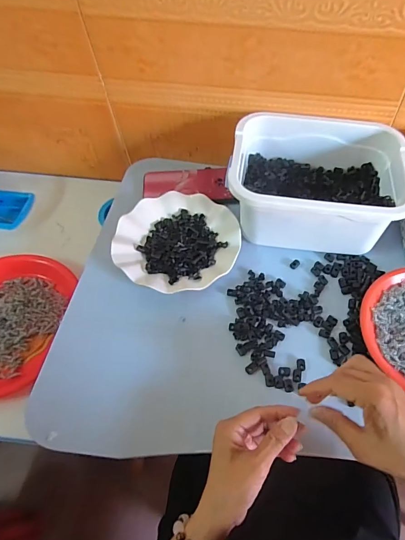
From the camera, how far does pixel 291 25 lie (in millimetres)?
450

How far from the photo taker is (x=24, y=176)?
765 millimetres

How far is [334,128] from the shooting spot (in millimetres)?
535

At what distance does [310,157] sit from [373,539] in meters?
0.580

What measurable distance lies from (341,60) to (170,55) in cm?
23.6

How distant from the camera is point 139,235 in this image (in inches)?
21.80

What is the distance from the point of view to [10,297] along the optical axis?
58.8cm

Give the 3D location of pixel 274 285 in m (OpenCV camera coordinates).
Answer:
(0.107, 0.023, 0.507)

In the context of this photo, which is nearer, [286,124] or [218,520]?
[218,520]

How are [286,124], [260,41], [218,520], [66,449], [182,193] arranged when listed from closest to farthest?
[218,520]
[66,449]
[260,41]
[286,124]
[182,193]

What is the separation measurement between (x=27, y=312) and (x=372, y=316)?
50.8 cm

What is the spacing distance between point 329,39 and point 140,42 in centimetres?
25.4

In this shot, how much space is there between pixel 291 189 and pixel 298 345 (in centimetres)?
25.6

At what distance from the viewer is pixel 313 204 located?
459 mm

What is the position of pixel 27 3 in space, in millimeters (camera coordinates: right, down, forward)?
(-220, -341, 496)

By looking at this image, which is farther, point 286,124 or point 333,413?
point 286,124

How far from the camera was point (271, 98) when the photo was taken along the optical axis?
1.755ft

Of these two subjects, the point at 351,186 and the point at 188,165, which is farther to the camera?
the point at 188,165

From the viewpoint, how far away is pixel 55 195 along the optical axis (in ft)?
2.379

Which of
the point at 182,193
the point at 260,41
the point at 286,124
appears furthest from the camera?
the point at 182,193

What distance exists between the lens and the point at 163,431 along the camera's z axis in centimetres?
41.6

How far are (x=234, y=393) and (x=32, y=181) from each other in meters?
0.593

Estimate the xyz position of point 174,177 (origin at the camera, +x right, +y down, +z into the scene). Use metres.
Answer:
(-0.043, -0.157, 0.621)
